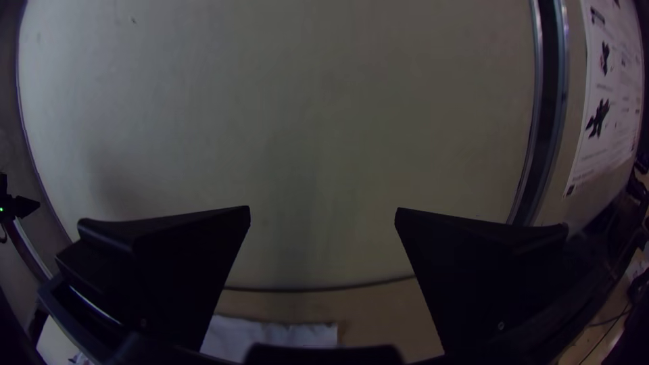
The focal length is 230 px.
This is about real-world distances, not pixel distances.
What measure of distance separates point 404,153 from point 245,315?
0.417 metres

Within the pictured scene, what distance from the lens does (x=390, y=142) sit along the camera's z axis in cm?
30.7

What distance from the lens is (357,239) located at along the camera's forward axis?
37.3 cm

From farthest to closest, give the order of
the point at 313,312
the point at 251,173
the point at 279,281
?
the point at 279,281
the point at 313,312
the point at 251,173

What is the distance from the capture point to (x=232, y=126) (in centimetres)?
30.0

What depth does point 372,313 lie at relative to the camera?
34.5cm

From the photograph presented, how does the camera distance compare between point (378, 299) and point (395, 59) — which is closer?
point (395, 59)

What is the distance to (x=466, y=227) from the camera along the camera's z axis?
0.059 m

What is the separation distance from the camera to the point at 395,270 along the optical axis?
1.334 feet

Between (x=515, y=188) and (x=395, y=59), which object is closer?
(x=395, y=59)

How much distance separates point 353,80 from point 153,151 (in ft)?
1.104

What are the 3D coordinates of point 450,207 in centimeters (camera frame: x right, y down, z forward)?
(21.9, 9.2, 35.1)

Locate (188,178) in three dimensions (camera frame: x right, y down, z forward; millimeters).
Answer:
(-220, 40, 334)

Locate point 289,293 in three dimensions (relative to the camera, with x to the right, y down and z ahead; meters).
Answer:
(-0.068, 0.284, 0.410)

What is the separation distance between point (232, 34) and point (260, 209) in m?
0.261

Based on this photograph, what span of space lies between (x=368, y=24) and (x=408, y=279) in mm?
457

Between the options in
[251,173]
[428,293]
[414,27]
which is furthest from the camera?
[251,173]

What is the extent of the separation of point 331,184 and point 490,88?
0.282 m

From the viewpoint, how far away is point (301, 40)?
25.6cm

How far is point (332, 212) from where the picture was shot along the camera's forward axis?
1.153 ft

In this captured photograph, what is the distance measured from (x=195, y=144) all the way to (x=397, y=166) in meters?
0.300

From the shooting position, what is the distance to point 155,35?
9.58 inches

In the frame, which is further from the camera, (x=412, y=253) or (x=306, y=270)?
(x=306, y=270)
